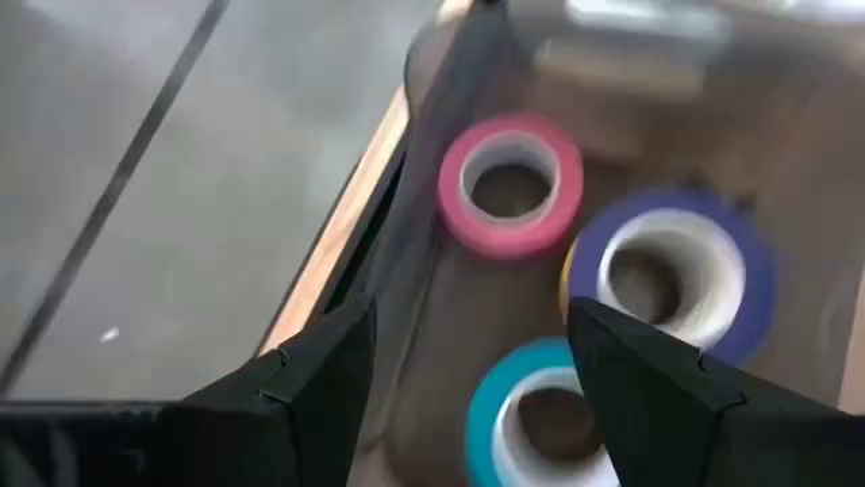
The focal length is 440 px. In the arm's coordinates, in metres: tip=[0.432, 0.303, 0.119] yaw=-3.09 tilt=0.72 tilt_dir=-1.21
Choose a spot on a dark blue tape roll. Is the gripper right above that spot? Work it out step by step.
Dark blue tape roll: at (752, 322)
Where the gripper would land: (514, 356)
Offset right in the image ≈ 0.076 m
Offset up in the image ≈ 0.003 m
Image right, in the arm's axes = (cos(yaw), sin(yaw)) = (cos(-3.09), sin(-3.09)) = (-0.999, -0.052)
Image up, in the arm's axes = (-sin(yaw), cos(yaw)) = (0.052, -0.999)
Move = offset right * image right + offset up * image up = 0.076 * (-0.999, -0.052) + 0.003 * (0.052, -0.999) = (-0.076, -0.007) m
Target = tip + move = (0.432, 0.303) + (-0.076, -0.007) = (0.356, 0.296) m
Distance to move = sqrt((-0.076)^2 + (-0.007)^2) = 0.076 m
Lined up (within 0.02 m)? 0.076 >= 0.02, so no
